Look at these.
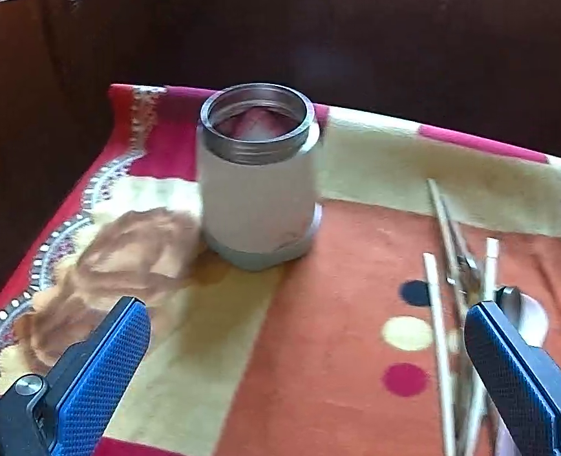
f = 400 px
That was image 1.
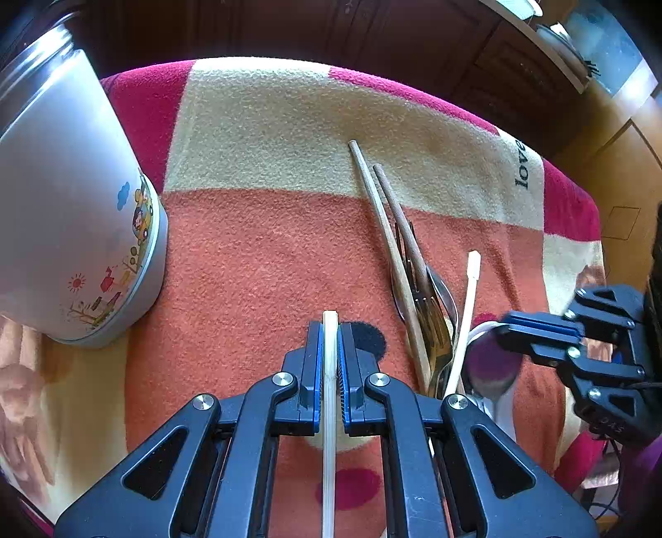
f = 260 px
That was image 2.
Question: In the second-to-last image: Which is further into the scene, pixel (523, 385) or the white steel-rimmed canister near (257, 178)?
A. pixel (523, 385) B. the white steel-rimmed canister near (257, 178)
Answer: B

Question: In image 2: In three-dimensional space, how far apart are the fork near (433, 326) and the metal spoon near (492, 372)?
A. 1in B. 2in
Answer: B

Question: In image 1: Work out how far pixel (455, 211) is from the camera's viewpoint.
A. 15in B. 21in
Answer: A

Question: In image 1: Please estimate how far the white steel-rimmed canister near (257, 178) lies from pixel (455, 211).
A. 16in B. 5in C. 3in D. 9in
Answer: D

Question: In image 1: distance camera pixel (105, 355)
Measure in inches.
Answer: 4in.

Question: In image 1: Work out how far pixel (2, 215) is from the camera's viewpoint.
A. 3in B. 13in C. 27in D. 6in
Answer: C

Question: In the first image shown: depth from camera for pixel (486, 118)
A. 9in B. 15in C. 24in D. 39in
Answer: D

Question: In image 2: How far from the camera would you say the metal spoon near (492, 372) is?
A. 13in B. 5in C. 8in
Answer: B

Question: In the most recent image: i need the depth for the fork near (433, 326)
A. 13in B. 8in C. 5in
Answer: C

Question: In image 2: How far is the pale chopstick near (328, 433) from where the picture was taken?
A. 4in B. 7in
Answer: A

